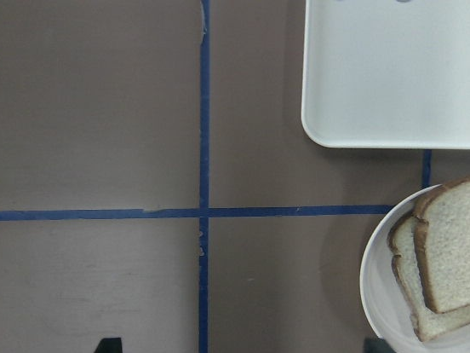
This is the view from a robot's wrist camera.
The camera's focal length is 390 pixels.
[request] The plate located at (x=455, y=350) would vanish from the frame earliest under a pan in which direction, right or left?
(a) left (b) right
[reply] (a) left
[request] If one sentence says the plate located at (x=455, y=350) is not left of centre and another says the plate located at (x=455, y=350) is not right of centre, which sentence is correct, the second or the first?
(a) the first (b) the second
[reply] (a) the first
